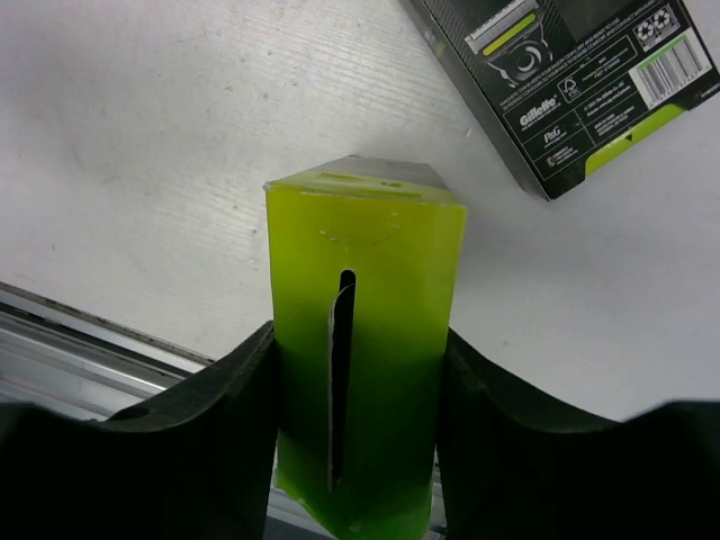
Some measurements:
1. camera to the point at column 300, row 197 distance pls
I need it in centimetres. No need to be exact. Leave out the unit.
10
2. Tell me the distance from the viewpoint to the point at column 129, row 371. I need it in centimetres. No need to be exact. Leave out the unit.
35
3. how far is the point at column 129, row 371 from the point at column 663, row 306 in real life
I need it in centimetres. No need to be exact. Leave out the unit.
40
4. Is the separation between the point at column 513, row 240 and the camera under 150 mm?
no
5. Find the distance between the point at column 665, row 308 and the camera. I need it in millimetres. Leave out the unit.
302
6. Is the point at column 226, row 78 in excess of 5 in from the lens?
yes
